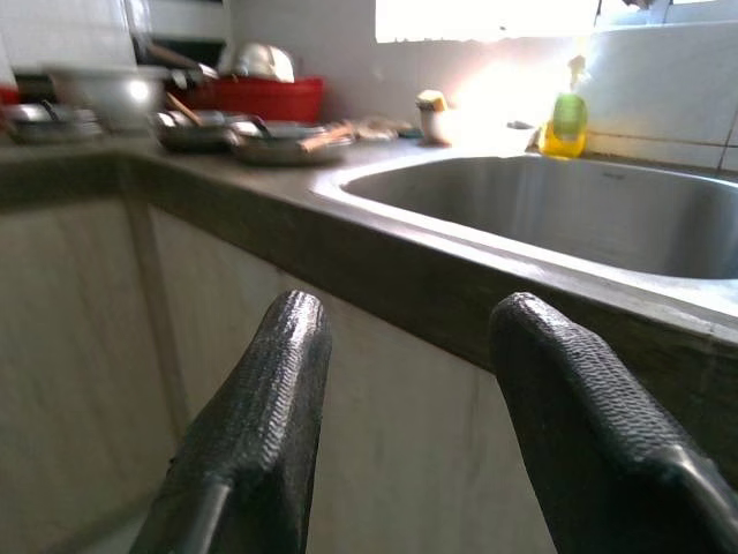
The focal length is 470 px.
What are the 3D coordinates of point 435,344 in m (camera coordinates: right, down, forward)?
(0.054, 0.059, 0.372)

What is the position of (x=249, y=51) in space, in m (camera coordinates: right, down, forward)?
(-0.257, -0.476, 1.008)

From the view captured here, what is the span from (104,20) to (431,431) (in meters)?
1.335

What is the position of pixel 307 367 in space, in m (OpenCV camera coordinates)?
(-0.010, 0.016, 0.075)

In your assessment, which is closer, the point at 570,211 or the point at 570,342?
the point at 570,342

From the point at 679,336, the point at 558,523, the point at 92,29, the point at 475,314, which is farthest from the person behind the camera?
the point at 92,29

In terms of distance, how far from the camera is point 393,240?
36.7 centimetres

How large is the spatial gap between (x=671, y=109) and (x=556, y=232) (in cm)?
24.1

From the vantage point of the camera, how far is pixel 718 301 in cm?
26.4

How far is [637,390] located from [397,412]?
16.02 inches

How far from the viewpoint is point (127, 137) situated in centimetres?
91.7

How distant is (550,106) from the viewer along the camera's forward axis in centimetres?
74.9

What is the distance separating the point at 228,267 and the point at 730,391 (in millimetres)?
565

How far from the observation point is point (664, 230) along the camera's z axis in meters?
0.667

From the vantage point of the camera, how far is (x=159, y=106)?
1005 mm

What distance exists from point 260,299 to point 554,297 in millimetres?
406

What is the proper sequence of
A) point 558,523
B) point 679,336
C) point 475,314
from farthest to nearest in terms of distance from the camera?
point 475,314 → point 679,336 → point 558,523

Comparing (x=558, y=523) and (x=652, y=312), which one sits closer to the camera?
(x=558, y=523)

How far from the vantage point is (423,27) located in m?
1.017

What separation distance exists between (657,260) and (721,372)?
52.4cm

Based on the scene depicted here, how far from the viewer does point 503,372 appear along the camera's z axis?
0.329 ft

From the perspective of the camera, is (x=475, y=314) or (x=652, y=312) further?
(x=475, y=314)

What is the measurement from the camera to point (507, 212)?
0.804 m
